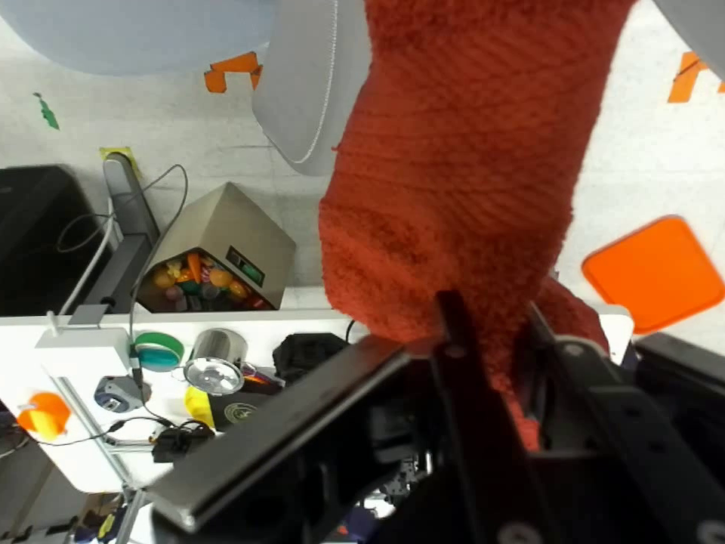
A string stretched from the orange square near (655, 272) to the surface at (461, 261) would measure 1.51 meters.
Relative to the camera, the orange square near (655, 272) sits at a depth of 1.46 meters.
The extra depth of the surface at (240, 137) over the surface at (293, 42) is 0.91 meters.
